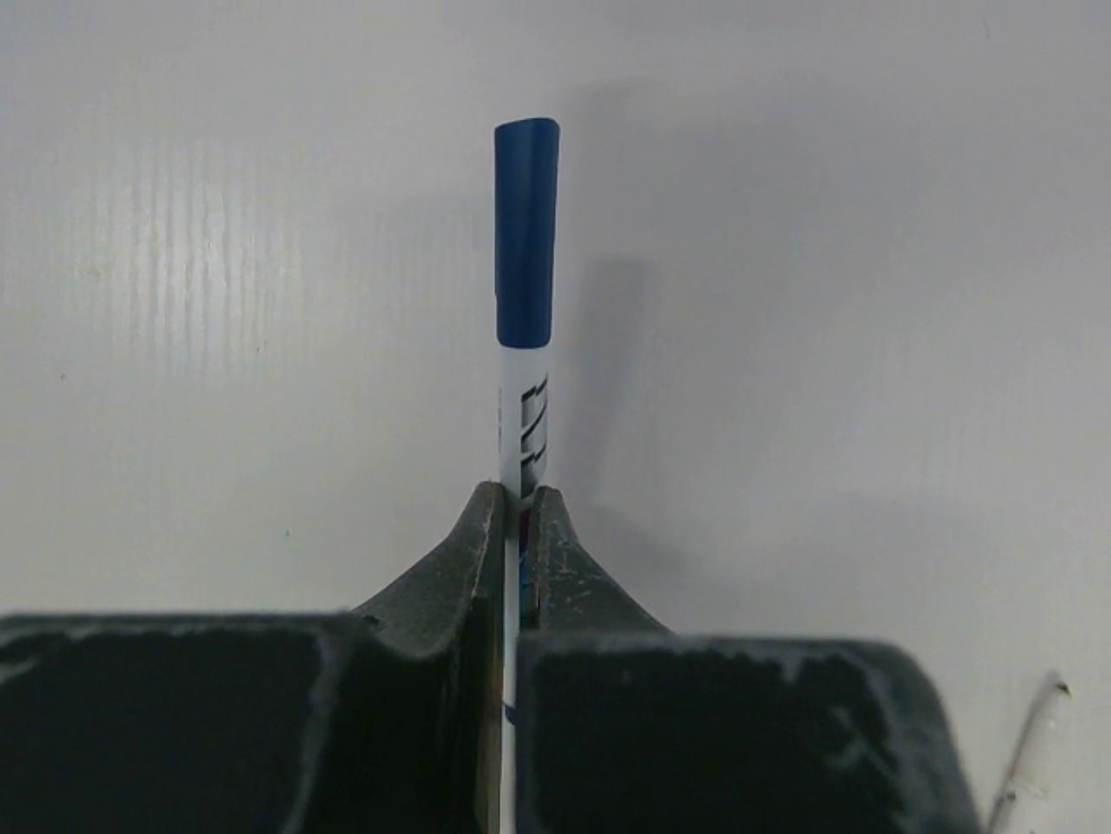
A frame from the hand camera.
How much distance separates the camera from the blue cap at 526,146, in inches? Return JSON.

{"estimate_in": 5}

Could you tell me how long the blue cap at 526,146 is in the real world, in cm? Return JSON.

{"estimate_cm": 4}

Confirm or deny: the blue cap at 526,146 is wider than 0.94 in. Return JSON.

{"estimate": false}

